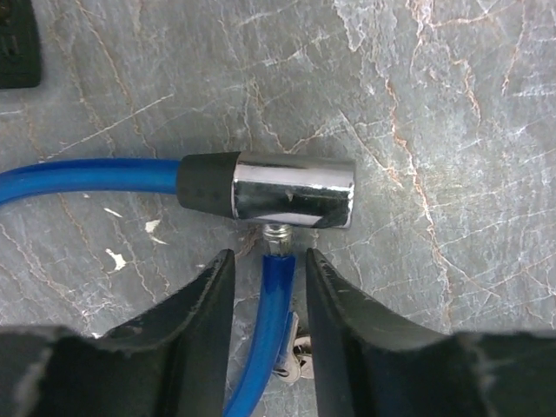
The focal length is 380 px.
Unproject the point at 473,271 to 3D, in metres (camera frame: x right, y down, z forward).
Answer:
(0.076, 0.025, 0.147)

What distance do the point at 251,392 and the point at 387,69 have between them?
0.466ft

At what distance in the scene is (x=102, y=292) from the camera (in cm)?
17.2

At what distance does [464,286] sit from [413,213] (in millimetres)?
38

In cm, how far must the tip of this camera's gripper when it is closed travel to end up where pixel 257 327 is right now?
3.1

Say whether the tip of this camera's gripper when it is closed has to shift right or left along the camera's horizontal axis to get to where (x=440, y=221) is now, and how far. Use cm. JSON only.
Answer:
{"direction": "right", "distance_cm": 6.4}

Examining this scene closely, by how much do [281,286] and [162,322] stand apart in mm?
73

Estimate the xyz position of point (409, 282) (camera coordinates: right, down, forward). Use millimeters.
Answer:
(53, 30, 152)

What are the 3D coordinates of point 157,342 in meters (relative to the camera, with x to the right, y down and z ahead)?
(-0.020, 0.023, 0.063)

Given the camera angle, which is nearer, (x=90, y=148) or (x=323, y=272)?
(x=323, y=272)

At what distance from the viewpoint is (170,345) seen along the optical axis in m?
0.060

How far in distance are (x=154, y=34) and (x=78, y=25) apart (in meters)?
0.029

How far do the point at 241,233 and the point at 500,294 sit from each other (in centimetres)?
10.6

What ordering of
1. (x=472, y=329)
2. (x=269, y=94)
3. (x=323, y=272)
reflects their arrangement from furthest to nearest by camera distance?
1. (x=472, y=329)
2. (x=269, y=94)
3. (x=323, y=272)

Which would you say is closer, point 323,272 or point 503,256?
point 323,272

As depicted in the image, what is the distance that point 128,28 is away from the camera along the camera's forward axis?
0.433 feet

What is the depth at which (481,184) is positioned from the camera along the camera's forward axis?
135 mm

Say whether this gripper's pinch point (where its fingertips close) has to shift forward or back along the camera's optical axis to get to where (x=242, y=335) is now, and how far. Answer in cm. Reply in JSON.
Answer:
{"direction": "forward", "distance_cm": 2.2}

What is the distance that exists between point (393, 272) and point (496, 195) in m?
0.047

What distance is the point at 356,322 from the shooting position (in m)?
0.078

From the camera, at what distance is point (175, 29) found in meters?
0.130

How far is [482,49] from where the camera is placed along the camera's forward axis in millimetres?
121

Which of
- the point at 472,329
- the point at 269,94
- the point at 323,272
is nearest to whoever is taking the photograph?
the point at 323,272

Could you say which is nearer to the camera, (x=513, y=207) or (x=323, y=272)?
(x=323, y=272)

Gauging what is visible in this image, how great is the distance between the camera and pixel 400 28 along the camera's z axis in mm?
122

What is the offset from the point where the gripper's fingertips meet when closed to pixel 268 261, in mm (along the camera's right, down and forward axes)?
(0, 2, -3)

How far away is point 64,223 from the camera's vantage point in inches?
6.40
